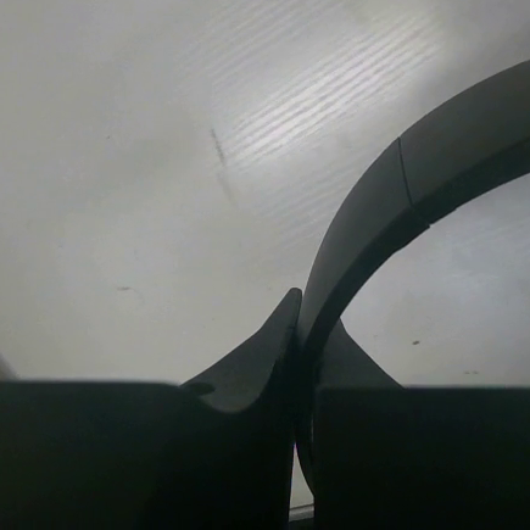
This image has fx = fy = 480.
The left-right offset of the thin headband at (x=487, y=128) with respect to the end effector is 30 mm to the right.
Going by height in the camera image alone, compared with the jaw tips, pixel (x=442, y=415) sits lower.
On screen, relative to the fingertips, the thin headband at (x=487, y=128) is higher.
